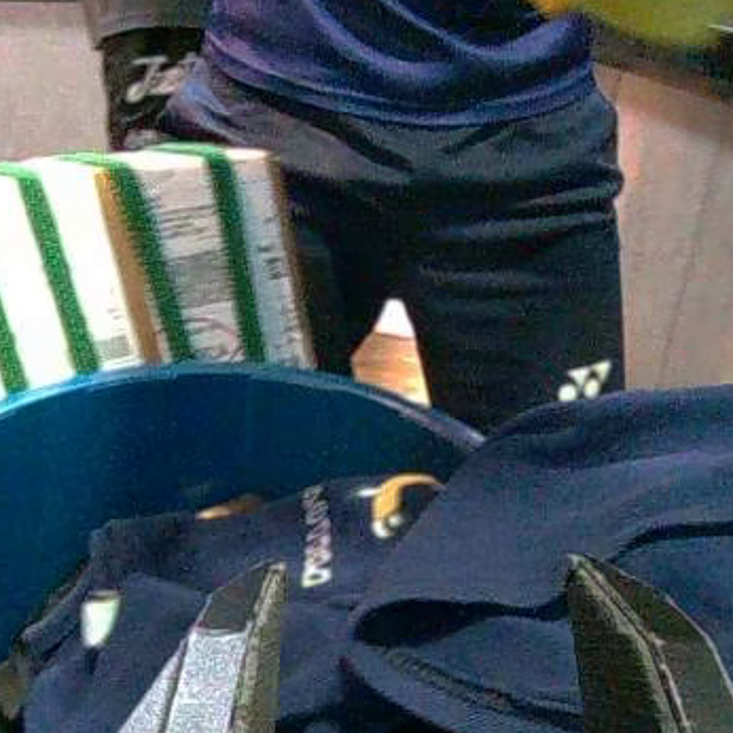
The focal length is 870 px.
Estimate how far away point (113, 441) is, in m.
0.48
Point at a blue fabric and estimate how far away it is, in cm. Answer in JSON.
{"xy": [390, 49], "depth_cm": 59.3}
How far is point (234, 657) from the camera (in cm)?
8.5
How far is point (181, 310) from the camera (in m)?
0.50
